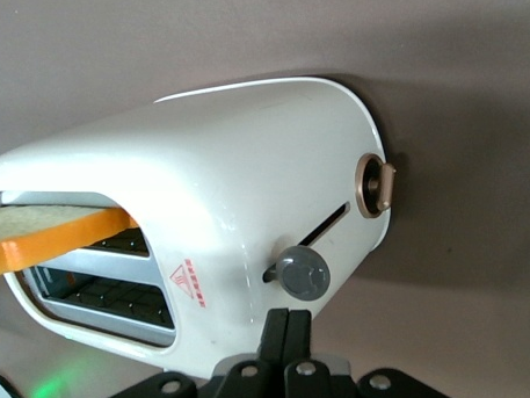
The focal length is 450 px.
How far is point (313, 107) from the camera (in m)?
0.258
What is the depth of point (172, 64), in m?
0.378
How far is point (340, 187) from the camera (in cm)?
24.5
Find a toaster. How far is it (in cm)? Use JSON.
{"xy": [245, 180], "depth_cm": 19.3}
